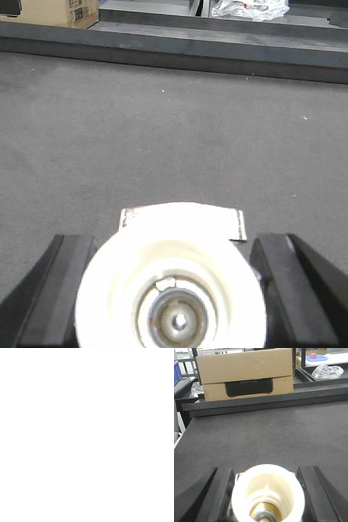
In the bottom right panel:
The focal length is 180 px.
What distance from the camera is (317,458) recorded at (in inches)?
23.46

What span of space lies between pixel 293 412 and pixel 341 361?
1.519m

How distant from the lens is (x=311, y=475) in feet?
0.317

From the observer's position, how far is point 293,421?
0.822 metres

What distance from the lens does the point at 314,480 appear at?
92 mm

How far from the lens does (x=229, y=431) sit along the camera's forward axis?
792mm

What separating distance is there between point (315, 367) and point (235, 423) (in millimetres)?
1379

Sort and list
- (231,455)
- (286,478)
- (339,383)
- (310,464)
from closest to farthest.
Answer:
(286,478)
(310,464)
(231,455)
(339,383)

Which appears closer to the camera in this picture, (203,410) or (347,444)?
(347,444)

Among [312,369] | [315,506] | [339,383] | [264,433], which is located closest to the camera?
[315,506]

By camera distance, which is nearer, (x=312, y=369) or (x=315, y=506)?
(x=315, y=506)

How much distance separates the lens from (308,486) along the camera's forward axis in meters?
0.087

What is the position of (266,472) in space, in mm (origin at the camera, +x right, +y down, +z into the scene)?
(3, 21, 103)

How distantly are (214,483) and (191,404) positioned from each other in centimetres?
87.4

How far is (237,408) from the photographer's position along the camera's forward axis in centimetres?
93.1

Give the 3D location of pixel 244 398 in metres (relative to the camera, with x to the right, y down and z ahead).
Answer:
(-0.083, -0.185, 0.899)

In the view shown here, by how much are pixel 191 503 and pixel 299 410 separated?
34.56 inches

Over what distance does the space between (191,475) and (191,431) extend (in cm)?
30.5

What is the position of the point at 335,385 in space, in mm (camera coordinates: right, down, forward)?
(482, -323, 1145)

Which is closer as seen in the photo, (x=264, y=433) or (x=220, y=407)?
(x=264, y=433)

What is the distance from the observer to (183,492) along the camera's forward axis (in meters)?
0.089

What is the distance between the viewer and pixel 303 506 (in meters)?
0.079

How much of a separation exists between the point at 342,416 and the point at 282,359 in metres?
0.394
